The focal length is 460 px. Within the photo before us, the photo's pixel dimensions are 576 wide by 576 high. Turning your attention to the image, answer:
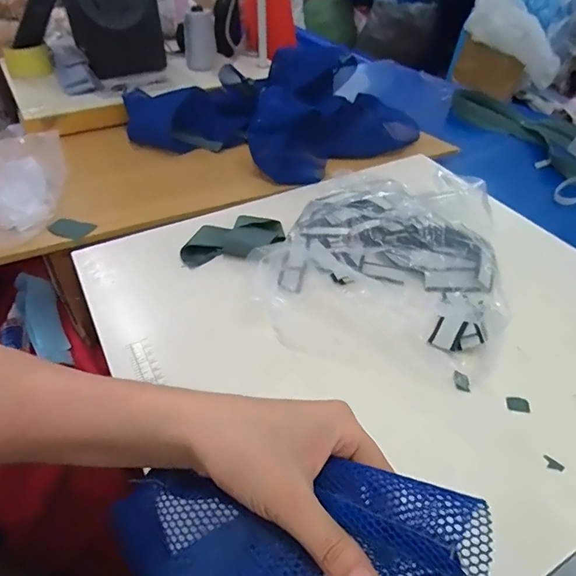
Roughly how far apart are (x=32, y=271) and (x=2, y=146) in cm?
17.7

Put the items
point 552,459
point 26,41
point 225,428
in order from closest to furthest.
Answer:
point 225,428, point 552,459, point 26,41

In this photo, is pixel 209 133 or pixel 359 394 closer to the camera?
pixel 359 394

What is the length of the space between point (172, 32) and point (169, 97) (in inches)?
19.29

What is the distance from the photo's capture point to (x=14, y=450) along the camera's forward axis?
0.256 m

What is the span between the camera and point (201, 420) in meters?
0.239

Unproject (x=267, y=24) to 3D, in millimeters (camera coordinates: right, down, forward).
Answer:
(-43, -551, 966)

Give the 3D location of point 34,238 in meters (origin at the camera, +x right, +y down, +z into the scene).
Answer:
(-0.294, -0.057, 0.536)

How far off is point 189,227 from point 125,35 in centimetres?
55.3

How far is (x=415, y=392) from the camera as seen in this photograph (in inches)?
16.26

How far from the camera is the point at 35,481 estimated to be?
549 millimetres

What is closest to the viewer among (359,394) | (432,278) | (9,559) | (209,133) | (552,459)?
(552,459)

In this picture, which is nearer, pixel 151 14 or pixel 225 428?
pixel 225 428

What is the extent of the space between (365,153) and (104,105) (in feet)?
1.623

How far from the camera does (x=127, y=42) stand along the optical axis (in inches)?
35.40

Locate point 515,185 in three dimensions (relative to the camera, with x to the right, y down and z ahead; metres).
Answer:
(0.405, -0.182, 0.820)

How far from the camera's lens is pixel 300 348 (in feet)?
1.444

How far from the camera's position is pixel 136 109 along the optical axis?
78.1cm

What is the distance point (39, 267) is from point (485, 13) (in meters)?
1.926

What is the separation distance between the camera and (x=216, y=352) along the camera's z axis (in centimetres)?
43.7

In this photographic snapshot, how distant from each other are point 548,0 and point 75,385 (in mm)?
2360

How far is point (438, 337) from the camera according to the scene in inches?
17.18

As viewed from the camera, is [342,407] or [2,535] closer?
[342,407]
